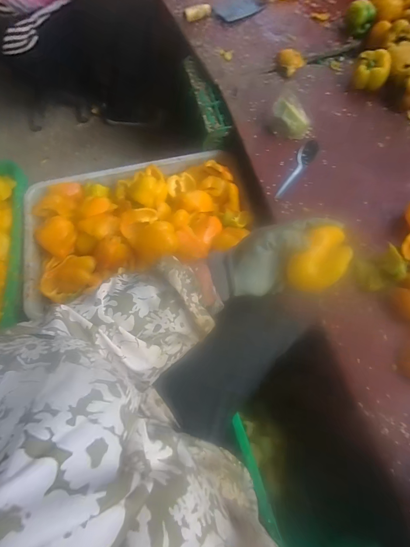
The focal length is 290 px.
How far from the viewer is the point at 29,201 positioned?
2.318 feet

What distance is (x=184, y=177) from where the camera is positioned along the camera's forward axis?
28.95 inches

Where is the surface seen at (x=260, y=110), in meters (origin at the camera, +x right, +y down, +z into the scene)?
(0.139, -0.410, 0.724)

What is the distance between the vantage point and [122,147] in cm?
124.0

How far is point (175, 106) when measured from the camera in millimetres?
1160

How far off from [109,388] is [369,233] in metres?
0.573

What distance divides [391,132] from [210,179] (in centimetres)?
44.4

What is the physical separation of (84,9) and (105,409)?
4.677 ft

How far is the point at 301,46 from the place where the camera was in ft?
2.745

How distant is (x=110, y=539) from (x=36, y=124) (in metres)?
1.490

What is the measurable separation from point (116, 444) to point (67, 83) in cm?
147.3

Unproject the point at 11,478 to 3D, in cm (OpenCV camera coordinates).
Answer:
(-6.9, 7.3, 10.3)

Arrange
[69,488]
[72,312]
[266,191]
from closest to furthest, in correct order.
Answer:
[69,488] → [72,312] → [266,191]

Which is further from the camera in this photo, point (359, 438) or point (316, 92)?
point (316, 92)

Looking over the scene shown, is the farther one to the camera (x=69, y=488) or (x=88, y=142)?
(x=88, y=142)

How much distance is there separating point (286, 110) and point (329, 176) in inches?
6.91

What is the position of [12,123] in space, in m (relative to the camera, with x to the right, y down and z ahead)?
(-0.795, -0.619, 1.190)

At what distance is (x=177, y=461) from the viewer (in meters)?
0.232

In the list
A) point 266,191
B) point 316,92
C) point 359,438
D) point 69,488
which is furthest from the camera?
point 316,92

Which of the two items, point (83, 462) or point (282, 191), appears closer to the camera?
point (83, 462)

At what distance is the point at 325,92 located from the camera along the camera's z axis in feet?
2.456

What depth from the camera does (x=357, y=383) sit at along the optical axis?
493 mm

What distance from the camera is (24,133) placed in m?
1.205
